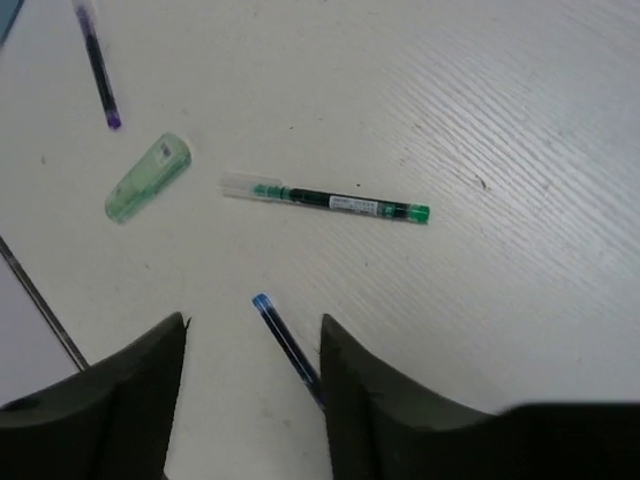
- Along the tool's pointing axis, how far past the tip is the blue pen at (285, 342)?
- 2.7 inches
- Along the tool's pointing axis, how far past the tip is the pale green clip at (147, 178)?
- 7.3 inches
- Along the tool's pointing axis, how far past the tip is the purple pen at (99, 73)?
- 10.9 inches
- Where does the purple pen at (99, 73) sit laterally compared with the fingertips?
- Left: 5.4 inches
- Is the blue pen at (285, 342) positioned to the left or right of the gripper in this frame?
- Right
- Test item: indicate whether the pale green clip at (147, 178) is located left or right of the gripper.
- Left
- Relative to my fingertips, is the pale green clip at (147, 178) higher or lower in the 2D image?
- Higher
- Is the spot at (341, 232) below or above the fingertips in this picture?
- Above
